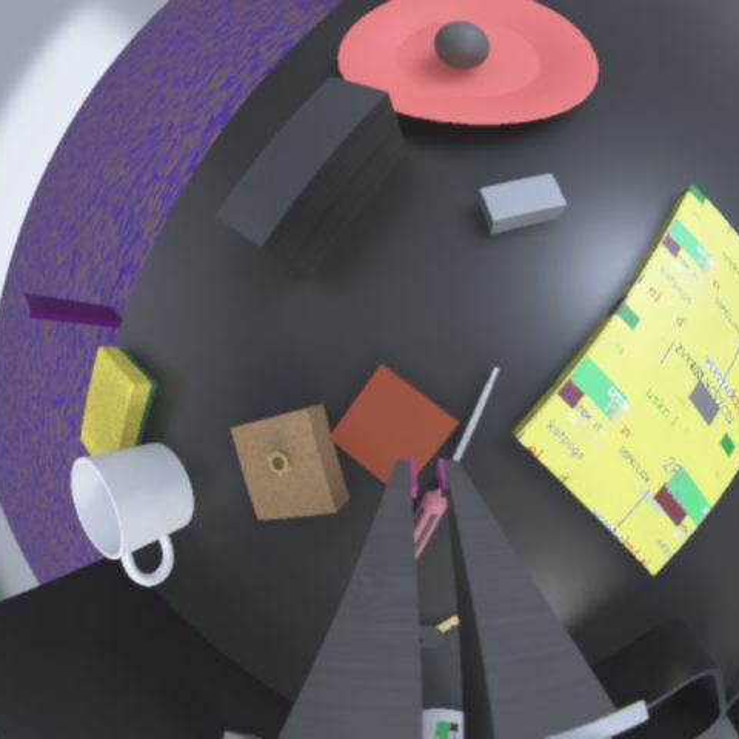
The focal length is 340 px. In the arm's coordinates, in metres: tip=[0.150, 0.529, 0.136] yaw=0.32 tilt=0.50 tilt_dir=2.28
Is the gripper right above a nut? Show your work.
Nut: at (276, 465)
Going straight down, the gripper lands at: (436, 436)
Error right in the image ≈ -0.091 m
Error up in the image ≈ -0.020 m
Image right, in the arm's axes = (cos(yaw), sin(yaw)) = (cos(0.32), sin(0.32)) = (0.949, 0.315)
Image up, in the arm's axes = (-sin(yaw), cos(yaw)) = (-0.315, 0.949)
Move = error right × image right + error up × image up = -0.091 × (0.949, 0.315) + (-0.020) × (-0.315, 0.949) = (-0.080, -0.048) m
Goal = tip + move = (0.150, 0.529) + (-0.080, -0.048) = (0.070, 0.481) m
Distance to move = √((-0.080)² + (-0.048)²) = 0.093 m
Lined up (within 0.02 m)? 0.093 ≥ 0.02, so no
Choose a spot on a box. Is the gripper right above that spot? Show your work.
Box: at (307, 474)
Going straight down, the gripper lands at: (436, 436)
Error right in the image ≈ -0.072 m
Error up in the image ≈ -0.024 m
Image right, in the arm's axes = (cos(yaw), sin(yaw)) = (cos(0.32), sin(0.32)) = (0.949, 0.315)
Image up, in the arm's axes = (-sin(yaw), cos(yaw)) = (-0.315, 0.949)
Move = error right × image right + error up × image up = -0.072 × (0.949, 0.315) + (-0.024) × (-0.315, 0.949) = (-0.061, -0.045) m
Goal = tip + move = (0.150, 0.529) + (-0.061, -0.045) = (0.089, 0.484) m
Distance to move = √((-0.061)² + (-0.045)²) = 0.076 m
Lined up (within 0.02 m)? 0.076 ≥ 0.02, so no
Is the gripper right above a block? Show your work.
Block: at (521, 202)
Going straight down, the gripper lands at: (436, 436)
Error right in the image ≈ 0.052 m
Error up in the image ≈ 0.134 m
Image right, in the arm's axes = (cos(yaw), sin(yaw)) = (cos(0.32), sin(0.32)) = (0.949, 0.315)
Image up, in the arm's axes = (-sin(yaw), cos(yaw)) = (-0.315, 0.949)
Move = error right × image right + error up × image up = 0.052 × (0.949, 0.315) + 0.134 × (-0.315, 0.949) = (0.007, 0.144) m
Goal = tip + move = (0.150, 0.529) + (0.007, 0.144) = (0.157, 0.673) m
Distance to move = √(0.007² + 0.144²) = 0.144 m
Lined up (within 0.02 m)? 0.144 ≥ 0.02, so no
